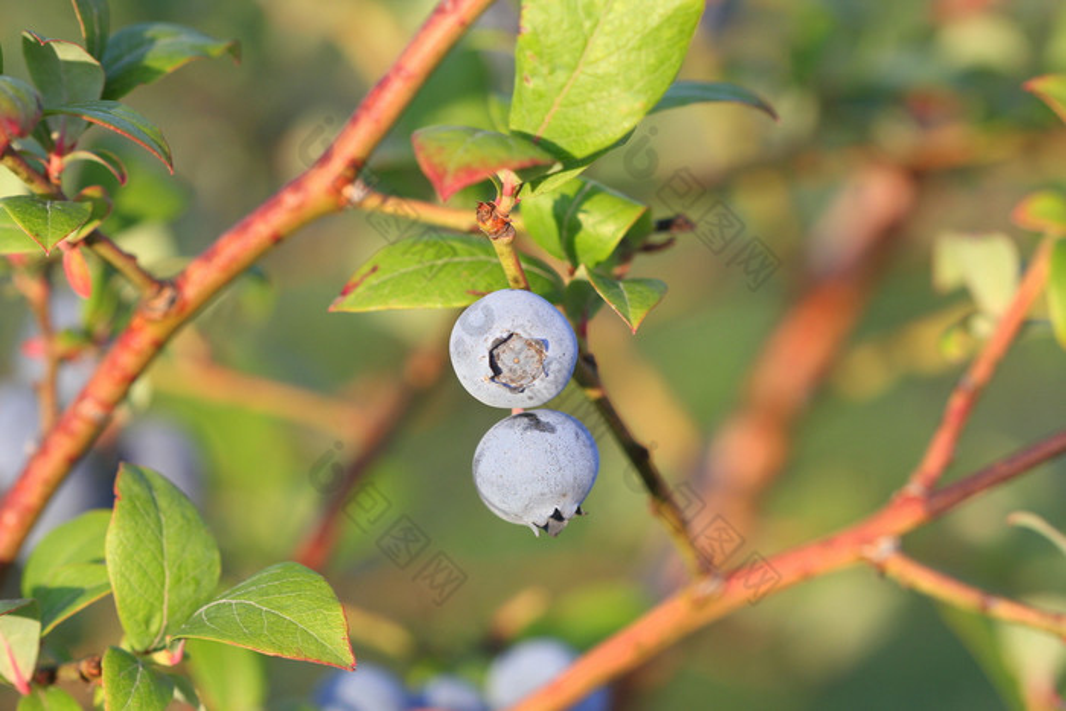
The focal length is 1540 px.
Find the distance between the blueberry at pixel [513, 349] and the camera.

17.5 cm.

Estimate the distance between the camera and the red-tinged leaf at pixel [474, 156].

16.7 cm.

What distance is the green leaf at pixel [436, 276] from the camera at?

18.3 cm.

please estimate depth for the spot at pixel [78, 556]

21.4 cm.

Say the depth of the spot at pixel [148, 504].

19.9 cm.

